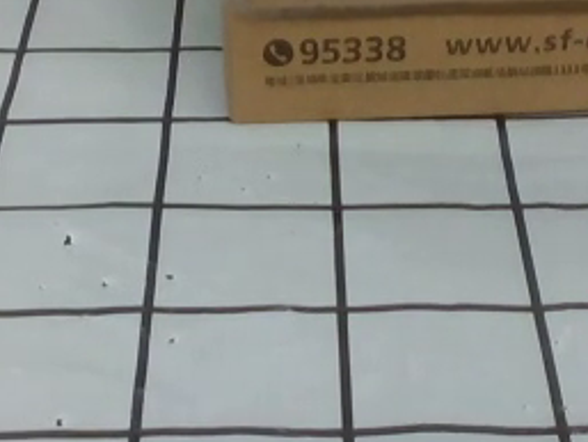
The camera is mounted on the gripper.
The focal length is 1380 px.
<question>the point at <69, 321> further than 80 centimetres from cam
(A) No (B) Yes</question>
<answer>A</answer>
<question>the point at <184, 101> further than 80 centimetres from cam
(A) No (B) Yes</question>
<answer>A</answer>
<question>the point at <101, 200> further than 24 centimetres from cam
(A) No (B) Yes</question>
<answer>B</answer>
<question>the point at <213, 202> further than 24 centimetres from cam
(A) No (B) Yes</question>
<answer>B</answer>
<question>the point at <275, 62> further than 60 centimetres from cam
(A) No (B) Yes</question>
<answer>A</answer>
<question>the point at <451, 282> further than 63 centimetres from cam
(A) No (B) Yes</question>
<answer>A</answer>
